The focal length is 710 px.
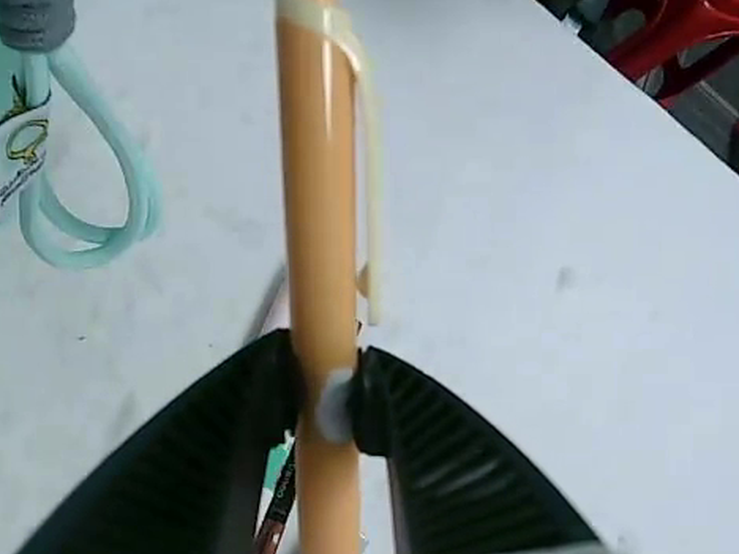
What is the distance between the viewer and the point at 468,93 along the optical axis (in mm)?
417

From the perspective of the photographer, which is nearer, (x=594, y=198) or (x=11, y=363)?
(x=11, y=363)

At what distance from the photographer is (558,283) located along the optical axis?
40.8 centimetres

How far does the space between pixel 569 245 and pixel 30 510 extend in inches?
12.02

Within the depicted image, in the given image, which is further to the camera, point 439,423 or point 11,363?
point 11,363

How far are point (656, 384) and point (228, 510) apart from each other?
0.374 meters

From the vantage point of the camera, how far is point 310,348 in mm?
133

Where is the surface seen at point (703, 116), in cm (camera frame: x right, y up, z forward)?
(78.7, 38.0, 167.0)

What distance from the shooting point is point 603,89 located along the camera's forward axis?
46.3cm

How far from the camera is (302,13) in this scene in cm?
11.6

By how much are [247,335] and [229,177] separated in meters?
0.078

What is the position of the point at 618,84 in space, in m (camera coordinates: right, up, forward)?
(0.164, 0.127, 0.469)

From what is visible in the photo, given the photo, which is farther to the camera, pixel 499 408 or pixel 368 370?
pixel 499 408

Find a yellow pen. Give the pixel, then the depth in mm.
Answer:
(318, 163), 122 mm

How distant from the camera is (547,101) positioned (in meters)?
0.441

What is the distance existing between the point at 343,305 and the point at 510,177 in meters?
0.302

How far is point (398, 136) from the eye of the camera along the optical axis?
391 millimetres

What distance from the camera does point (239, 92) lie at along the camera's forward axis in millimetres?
360
